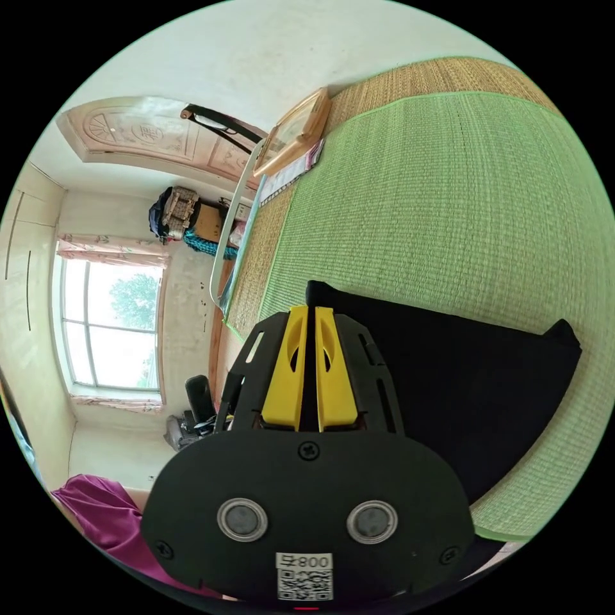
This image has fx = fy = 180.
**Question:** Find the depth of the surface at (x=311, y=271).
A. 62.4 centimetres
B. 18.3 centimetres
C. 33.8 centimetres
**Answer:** A.

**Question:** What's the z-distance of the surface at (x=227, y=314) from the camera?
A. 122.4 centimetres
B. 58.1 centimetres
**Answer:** A.

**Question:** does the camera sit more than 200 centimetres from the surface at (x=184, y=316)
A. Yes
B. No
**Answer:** A.

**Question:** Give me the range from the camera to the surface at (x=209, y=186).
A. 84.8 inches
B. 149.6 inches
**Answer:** A.

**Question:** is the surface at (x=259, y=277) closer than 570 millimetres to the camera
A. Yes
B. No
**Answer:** B.

